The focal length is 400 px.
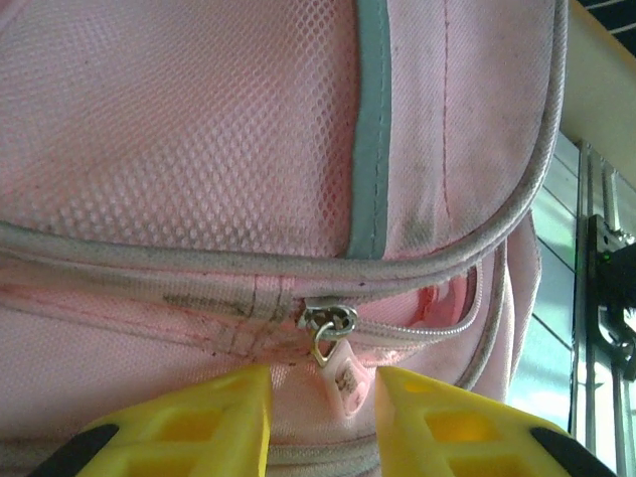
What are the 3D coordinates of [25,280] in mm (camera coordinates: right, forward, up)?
(-53, 71, -8)

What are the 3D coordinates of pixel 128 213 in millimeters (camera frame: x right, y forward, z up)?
(-35, 74, 5)

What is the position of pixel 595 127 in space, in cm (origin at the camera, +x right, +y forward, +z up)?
(42.4, 60.5, 17.0)

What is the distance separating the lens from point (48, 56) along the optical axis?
0.268ft

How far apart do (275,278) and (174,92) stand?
45mm

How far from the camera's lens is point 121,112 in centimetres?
8.1

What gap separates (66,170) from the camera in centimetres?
7.4

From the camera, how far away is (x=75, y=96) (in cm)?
8.1

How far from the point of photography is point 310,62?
9.0cm

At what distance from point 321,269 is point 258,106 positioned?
0.037 meters

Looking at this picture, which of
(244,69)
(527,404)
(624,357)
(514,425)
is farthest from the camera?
(624,357)

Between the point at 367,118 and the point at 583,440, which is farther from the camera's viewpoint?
the point at 583,440

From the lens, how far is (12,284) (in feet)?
0.231

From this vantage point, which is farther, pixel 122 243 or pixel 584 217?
pixel 584 217

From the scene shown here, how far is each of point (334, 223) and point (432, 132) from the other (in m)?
0.038

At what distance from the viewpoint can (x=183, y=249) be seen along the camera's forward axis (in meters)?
0.076

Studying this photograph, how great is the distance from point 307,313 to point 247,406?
0.023 m

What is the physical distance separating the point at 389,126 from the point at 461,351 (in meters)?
0.087

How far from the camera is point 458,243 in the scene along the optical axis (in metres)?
0.096

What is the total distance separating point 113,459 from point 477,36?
0.127 m

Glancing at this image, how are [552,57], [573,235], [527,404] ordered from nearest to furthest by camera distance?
1. [552,57]
2. [527,404]
3. [573,235]

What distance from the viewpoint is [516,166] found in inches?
4.15

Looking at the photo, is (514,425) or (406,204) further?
(406,204)
